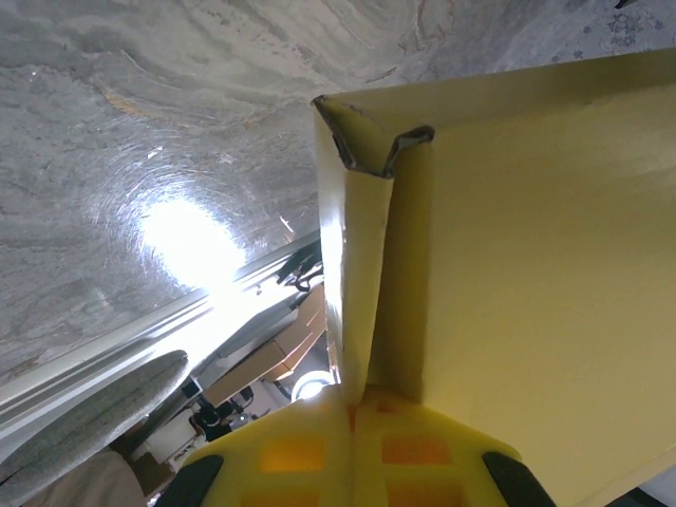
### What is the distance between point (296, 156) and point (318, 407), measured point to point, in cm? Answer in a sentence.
The vector from point (296, 156) to point (318, 407) has a length of 16.8 centimetres.

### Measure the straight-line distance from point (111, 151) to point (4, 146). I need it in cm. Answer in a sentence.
The direct distance between point (111, 151) and point (4, 146) works out to 2.8 centimetres.

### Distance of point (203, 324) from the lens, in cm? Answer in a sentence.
Point (203, 324) appears at a camera distance of 44.6 centimetres.

